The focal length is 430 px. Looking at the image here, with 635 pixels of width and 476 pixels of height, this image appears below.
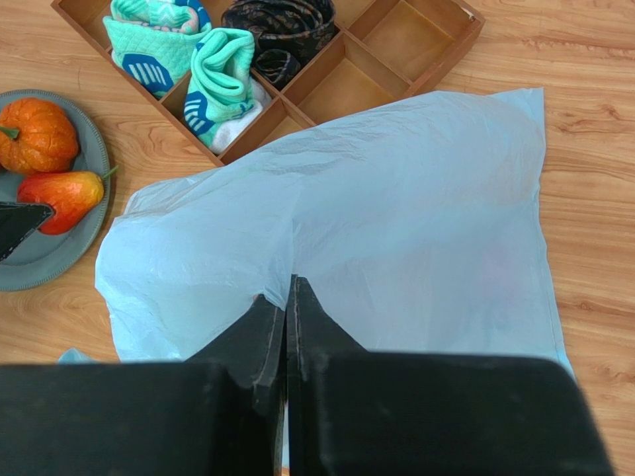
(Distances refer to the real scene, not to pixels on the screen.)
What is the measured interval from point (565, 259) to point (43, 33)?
1.997ft

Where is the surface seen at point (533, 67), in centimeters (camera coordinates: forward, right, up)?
(42.5, 20.8, 16.5)

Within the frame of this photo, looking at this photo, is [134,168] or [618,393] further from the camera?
[134,168]

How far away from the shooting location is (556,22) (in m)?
0.428

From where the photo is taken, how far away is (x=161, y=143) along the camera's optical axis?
1.465 feet

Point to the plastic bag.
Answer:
(385,219)

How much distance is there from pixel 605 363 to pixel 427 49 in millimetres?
333

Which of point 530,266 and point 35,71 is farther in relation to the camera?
point 35,71

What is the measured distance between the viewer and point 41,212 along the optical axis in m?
0.372

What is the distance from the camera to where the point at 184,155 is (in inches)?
17.44

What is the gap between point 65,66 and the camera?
46.6 cm

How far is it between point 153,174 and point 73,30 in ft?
0.677

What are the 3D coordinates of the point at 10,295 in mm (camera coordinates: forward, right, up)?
(441, -337, -64)

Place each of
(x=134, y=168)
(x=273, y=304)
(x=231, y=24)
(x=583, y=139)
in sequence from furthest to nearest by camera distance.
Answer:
1. (x=134, y=168)
2. (x=583, y=139)
3. (x=231, y=24)
4. (x=273, y=304)

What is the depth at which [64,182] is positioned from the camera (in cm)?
39.3

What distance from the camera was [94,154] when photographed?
16.88 inches

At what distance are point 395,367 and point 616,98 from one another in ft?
1.602

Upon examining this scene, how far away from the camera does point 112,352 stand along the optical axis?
0.425m
